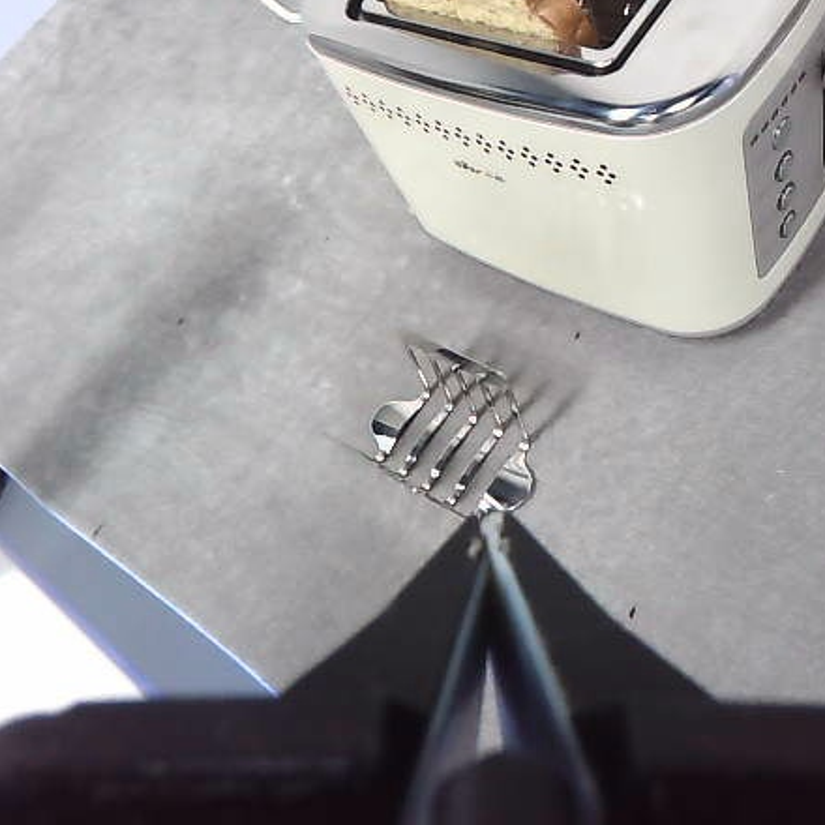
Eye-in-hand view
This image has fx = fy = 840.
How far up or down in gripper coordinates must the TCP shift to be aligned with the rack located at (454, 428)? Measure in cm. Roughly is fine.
14 cm down

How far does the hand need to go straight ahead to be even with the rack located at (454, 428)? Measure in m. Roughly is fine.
0.34 m

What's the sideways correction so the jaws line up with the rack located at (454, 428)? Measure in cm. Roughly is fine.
2 cm to the left

